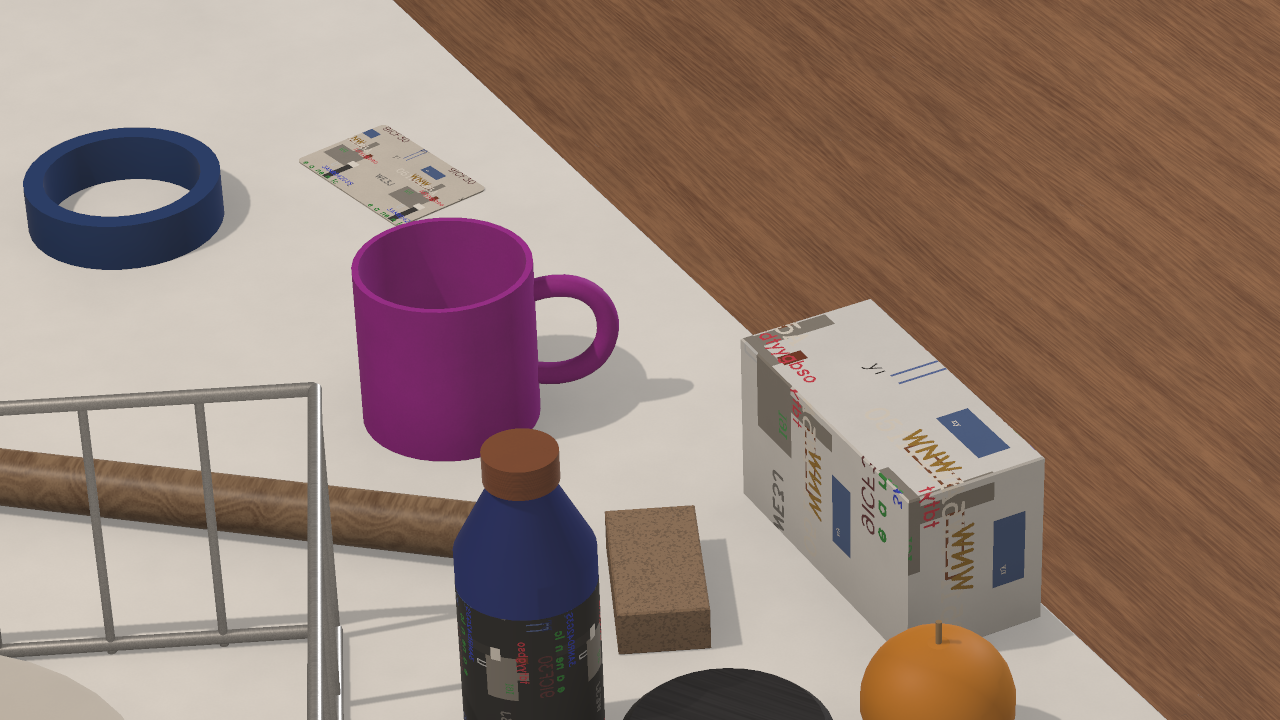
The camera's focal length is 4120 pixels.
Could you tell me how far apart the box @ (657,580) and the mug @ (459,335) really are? roughly 0.5 feet
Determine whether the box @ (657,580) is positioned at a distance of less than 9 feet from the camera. yes
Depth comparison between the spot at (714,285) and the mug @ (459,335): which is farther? the spot at (714,285)
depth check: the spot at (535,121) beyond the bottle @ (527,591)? yes
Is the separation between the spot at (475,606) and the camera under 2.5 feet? no
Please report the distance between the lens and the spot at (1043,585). roughly 9.5 feet
